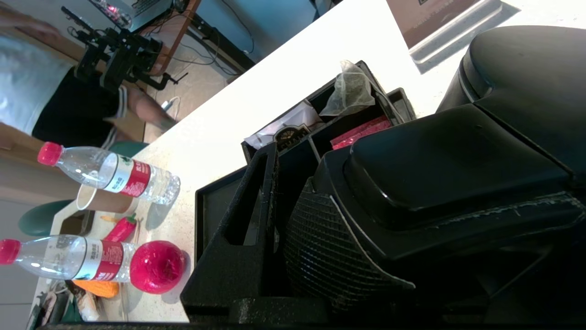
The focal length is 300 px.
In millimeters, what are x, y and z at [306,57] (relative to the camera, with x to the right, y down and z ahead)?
(22, -189, 504)

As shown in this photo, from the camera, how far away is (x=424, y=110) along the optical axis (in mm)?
348

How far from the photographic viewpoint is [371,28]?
44.1 centimetres

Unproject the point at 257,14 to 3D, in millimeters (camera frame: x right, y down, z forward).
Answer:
(-227, -965, 1843)

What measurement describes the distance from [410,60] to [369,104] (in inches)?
6.36

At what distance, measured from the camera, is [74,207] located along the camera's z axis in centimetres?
82.7

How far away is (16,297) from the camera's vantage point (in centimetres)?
151.1

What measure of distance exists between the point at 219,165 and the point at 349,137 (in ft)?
0.91

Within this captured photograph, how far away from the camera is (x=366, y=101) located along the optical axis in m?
0.27

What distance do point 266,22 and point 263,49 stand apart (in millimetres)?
167

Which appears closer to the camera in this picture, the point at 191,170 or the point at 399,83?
the point at 399,83

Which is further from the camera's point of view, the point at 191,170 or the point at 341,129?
the point at 191,170

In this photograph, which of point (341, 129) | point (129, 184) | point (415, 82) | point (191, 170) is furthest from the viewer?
point (191, 170)

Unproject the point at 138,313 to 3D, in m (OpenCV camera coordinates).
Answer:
(-0.270, 0.251, 0.512)

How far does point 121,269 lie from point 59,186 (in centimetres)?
201.6

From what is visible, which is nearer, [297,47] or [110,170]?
[110,170]

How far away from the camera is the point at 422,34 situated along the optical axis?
0.36 metres

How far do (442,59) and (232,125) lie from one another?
0.35 m

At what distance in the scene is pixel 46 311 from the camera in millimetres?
675

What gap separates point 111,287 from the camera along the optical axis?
0.55 meters

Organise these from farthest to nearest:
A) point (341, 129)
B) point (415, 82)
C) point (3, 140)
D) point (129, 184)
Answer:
point (3, 140), point (129, 184), point (415, 82), point (341, 129)

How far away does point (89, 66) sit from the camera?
1.14 m

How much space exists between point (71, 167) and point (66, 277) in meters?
0.16
